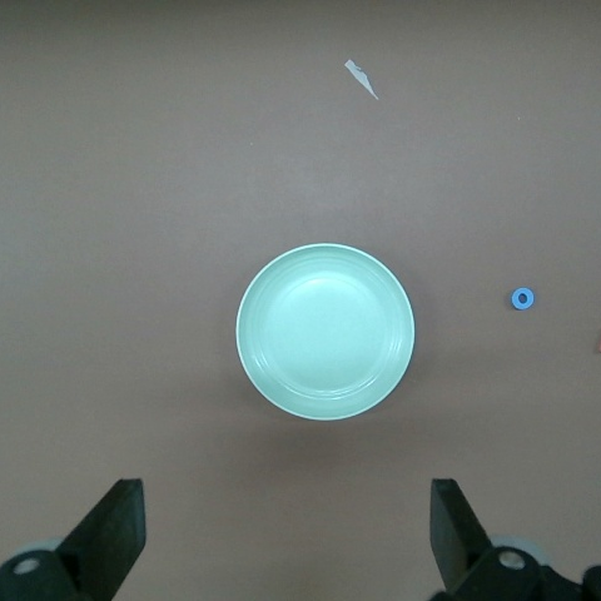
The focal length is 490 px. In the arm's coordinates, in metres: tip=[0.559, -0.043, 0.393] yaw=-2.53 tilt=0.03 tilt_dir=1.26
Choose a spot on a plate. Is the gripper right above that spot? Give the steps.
Plate: pixel (324, 332)
Spot straight below the gripper: (320, 322)
Gap right in the image ≈ 0.006 m
Gap up in the image ≈ -0.011 m
Image right, in the arm's axes = (cos(yaw), sin(yaw)) = (cos(-2.53), sin(-2.53)) = (-0.819, -0.574)
Image up, in the arm's axes = (-sin(yaw), cos(yaw)) = (0.574, -0.819)
Move = gap right × image right + gap up × image up = 0.006 × (-0.819, -0.574) + (-0.011) × (0.574, -0.819) = (-0.011, 0.006) m
New position = tip + move = (0.559, -0.043) + (-0.011, 0.006) = (0.548, -0.037) m
Length of the move = √((-0.011)² + 0.006²) = 0.013 m
Lined up (within 0.02 m)? 0.013 < 0.02, so yes
